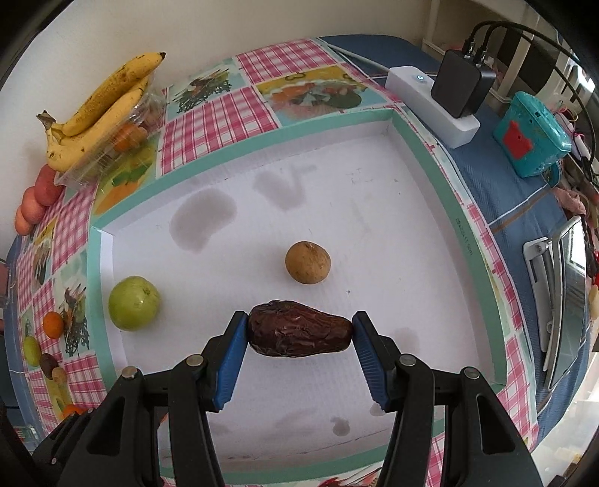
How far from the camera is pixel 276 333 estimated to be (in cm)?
10.7

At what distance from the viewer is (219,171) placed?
0.164 metres

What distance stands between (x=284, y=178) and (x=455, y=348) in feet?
0.590

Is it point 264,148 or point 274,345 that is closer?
point 274,345

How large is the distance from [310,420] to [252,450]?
0.175 feet

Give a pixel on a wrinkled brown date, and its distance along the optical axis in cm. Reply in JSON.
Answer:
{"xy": [299, 333], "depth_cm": 10.8}

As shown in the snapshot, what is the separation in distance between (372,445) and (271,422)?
7.4cm

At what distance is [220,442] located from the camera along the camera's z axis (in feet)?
0.410

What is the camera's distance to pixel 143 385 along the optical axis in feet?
0.197

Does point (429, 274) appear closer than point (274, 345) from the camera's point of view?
No

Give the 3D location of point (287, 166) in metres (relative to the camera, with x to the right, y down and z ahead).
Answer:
(-0.009, -0.071, 0.170)

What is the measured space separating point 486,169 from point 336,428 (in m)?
0.265

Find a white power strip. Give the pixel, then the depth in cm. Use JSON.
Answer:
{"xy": [430, 100], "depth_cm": 16.1}

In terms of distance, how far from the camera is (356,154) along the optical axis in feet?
0.550

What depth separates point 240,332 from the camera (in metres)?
0.101

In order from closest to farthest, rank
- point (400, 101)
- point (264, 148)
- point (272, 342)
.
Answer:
point (272, 342), point (264, 148), point (400, 101)

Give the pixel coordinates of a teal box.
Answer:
(531,135)

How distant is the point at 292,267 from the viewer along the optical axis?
132 millimetres

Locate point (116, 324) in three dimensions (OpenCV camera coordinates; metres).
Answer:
(-0.133, 0.049, 0.125)

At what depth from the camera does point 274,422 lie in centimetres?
12.7
